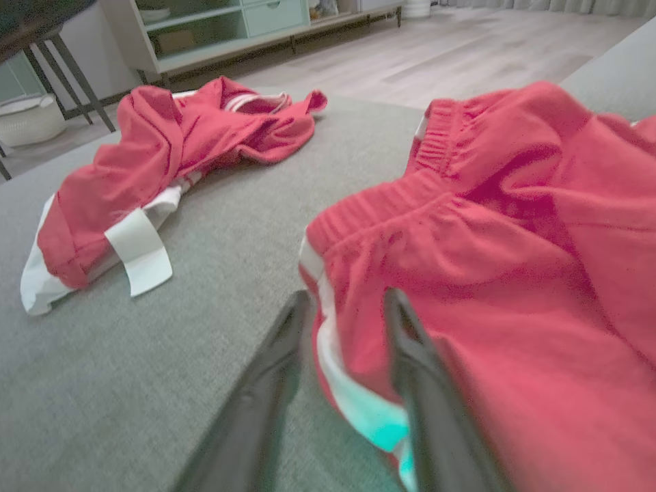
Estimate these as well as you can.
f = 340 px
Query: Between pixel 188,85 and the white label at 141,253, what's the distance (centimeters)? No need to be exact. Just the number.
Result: 208
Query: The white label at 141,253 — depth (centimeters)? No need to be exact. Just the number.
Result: 21
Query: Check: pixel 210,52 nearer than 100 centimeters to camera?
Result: No
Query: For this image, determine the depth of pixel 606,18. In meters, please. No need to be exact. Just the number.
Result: 2.30
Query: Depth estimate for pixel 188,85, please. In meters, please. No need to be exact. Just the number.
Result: 1.97
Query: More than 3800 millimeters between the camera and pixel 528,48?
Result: No
